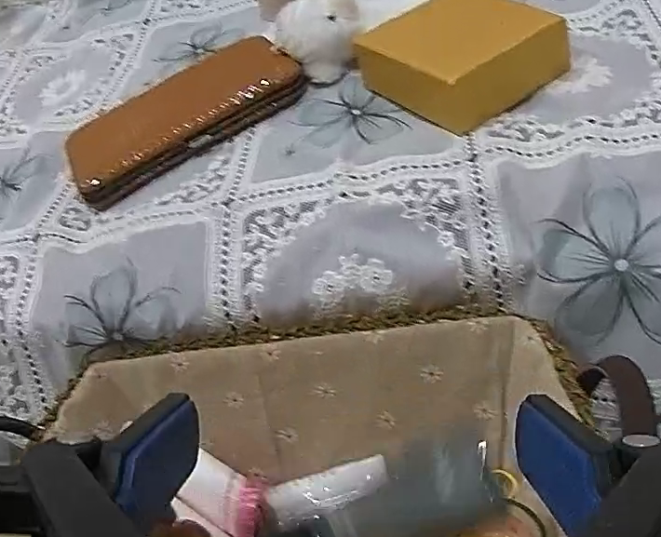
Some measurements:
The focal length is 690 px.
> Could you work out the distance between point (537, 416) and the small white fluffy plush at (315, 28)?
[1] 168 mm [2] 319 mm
2
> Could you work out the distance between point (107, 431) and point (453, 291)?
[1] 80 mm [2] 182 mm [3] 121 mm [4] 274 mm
2
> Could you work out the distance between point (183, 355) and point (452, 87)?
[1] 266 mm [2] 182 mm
2
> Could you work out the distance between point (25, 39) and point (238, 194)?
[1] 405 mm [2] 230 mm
1
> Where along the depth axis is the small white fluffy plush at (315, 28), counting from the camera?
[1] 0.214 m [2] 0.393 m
2
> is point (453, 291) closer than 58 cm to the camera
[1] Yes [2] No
1
